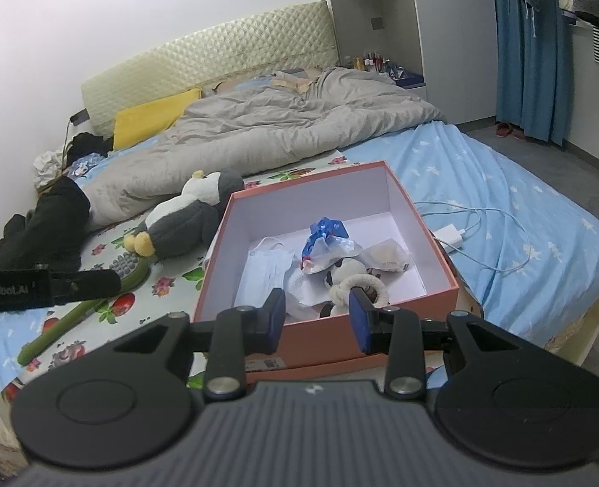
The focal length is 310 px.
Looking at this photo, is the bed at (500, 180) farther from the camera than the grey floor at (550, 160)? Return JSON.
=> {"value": false}
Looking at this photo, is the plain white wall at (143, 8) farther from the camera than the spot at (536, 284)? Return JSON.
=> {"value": true}
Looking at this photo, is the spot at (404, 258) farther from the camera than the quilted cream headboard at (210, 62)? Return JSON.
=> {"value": false}
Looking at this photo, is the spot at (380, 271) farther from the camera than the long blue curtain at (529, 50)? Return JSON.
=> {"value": false}
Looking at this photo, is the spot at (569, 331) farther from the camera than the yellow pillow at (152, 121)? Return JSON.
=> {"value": false}
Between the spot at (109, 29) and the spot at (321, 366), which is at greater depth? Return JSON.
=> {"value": "spot at (109, 29)"}
